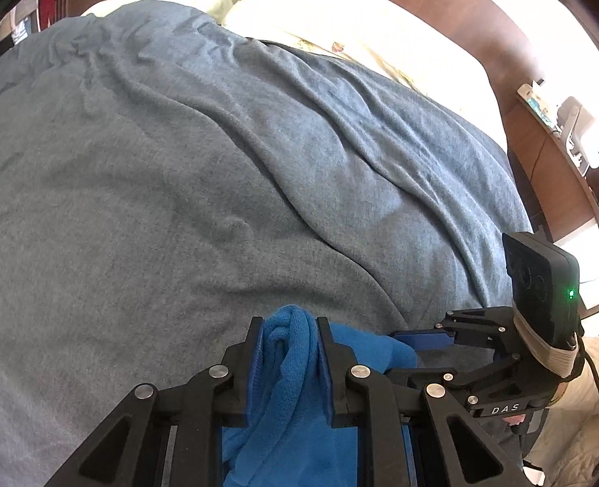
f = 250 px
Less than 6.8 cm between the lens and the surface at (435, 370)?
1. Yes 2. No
2.
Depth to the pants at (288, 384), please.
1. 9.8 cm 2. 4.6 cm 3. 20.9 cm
1.
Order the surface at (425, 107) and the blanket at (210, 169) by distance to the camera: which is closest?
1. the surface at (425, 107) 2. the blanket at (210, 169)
2.
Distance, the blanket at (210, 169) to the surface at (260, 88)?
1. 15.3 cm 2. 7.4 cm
1.
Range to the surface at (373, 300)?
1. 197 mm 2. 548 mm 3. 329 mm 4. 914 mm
1.
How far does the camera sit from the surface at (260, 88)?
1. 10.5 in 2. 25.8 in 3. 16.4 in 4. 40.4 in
1.
